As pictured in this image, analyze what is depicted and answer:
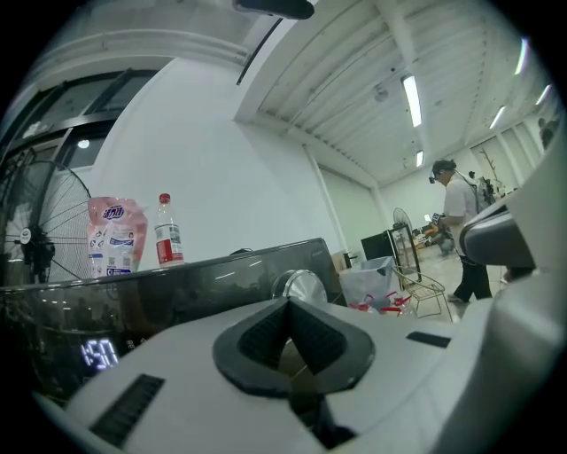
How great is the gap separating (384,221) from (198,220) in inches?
182.84

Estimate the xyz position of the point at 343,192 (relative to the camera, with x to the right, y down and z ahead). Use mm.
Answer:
(1185, -716, 2533)

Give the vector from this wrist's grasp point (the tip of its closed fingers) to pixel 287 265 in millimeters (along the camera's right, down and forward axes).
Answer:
(-5, -13, 31)

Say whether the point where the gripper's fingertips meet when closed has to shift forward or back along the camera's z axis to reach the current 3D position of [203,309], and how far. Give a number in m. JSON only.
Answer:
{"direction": "back", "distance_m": 0.032}

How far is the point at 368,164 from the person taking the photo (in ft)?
10.15

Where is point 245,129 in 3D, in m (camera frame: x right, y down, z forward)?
(-0.428, -1.084, 1.249)

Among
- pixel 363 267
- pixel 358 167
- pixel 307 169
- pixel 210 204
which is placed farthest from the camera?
pixel 358 167

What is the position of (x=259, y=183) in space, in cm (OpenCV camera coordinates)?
(-22.5, -39.7, 113.1)

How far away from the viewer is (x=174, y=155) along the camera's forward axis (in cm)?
74.0

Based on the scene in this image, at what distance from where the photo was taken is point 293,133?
1687 millimetres

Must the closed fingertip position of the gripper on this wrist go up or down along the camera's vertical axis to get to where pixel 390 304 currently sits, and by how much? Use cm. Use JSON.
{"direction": "down", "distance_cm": 53.0}

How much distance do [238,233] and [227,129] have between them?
3.505 feet

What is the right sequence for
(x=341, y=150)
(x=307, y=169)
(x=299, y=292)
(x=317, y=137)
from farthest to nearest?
(x=341, y=150) > (x=317, y=137) > (x=307, y=169) > (x=299, y=292)

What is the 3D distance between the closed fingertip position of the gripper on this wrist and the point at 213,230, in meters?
0.82

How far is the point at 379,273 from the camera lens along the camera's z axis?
0.94m

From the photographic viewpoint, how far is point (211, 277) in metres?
0.09

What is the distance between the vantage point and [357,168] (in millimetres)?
3038

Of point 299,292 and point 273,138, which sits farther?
point 273,138

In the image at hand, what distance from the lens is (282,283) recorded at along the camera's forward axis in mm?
127

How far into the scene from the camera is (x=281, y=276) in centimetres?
12.9

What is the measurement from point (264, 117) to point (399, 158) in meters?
3.91

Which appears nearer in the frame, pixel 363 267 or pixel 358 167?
pixel 363 267

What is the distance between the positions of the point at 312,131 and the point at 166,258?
243.9 cm

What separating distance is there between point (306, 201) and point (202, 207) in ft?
3.39

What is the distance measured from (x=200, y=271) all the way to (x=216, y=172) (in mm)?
1049

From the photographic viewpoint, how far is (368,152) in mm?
2620

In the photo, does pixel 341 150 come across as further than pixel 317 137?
Yes
